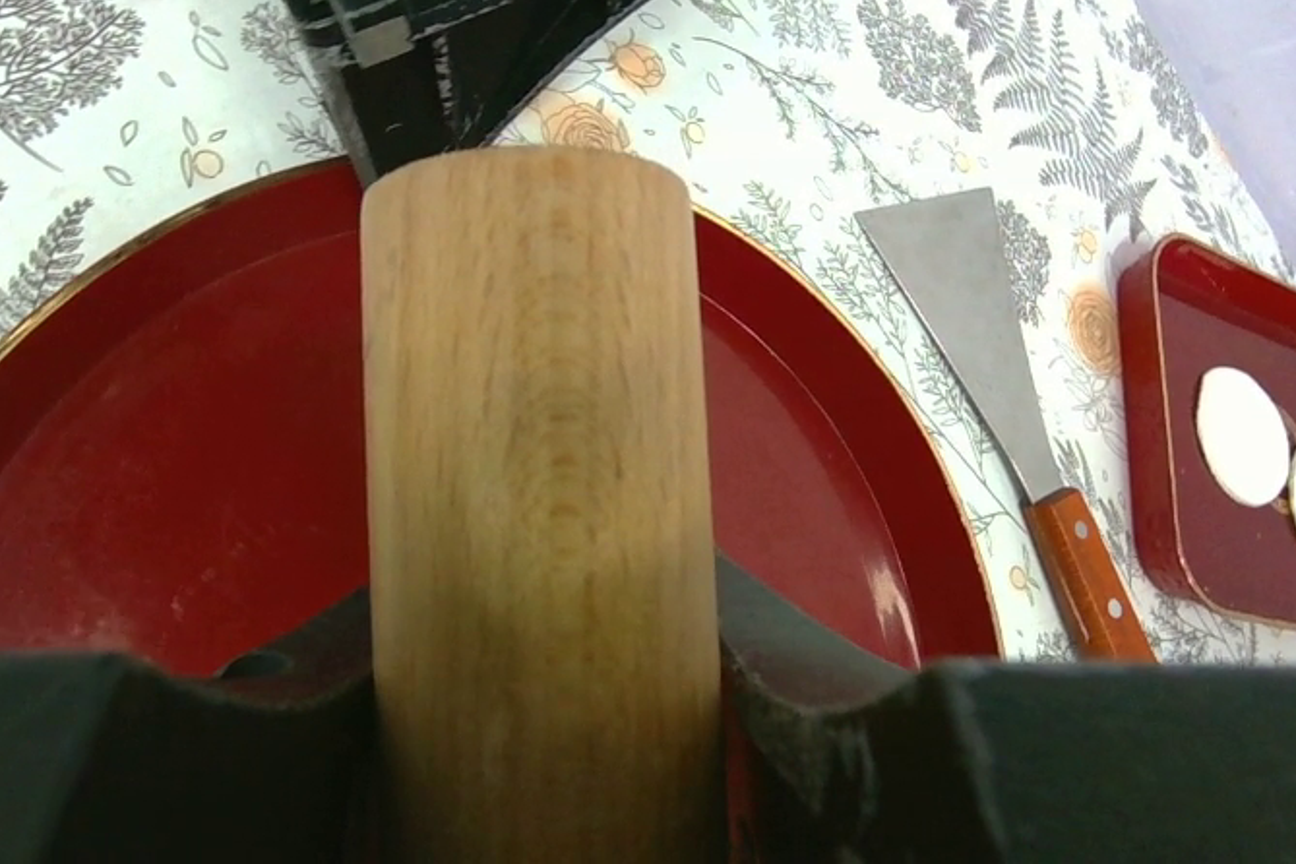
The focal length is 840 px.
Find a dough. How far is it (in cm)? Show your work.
Location: (1238, 419)
Edges: (1215, 369), (1268, 502)
Span in pixels = sqrt((1268 - 1215)**2 + (502 - 369)**2) = 143 px
Physical span ~ 6.6 cm
Distance = focal length * physical span / span in pixels = 840 * 6.6 / 143 = 38.8 cm
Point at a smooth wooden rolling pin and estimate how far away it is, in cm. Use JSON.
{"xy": [543, 597], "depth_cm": 7.5}
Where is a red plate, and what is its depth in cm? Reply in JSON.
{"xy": [115, 506], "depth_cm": 18.9}
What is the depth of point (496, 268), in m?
0.08
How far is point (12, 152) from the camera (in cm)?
19.7
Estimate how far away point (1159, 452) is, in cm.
34.1
